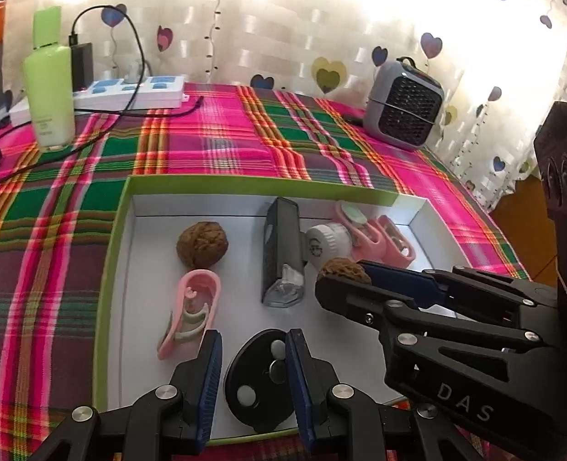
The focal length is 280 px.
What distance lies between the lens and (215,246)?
0.149 meters

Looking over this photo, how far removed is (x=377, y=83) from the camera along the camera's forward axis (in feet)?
1.178

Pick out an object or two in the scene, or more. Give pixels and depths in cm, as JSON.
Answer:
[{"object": "black disc", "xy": [260, 377], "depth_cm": 10.5}]

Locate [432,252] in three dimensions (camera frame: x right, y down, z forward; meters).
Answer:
(0.133, 0.015, 0.225)

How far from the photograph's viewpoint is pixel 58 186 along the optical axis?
0.177 m

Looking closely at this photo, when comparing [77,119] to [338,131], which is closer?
[77,119]

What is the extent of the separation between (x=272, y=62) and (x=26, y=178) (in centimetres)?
42.4

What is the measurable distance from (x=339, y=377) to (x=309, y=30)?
1.734ft

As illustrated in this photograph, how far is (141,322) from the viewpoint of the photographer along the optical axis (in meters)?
0.127

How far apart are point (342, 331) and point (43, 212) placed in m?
0.229

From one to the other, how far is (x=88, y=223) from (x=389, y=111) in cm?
39.6

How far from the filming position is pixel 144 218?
0.572 feet

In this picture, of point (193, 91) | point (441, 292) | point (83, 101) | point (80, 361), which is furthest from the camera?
point (193, 91)

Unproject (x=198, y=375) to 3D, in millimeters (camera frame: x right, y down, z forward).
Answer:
(-27, 47, 80)

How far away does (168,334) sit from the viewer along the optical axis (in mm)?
118

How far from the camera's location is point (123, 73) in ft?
1.287

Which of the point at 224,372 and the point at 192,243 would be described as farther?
the point at 192,243

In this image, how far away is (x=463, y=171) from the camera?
79.9 centimetres
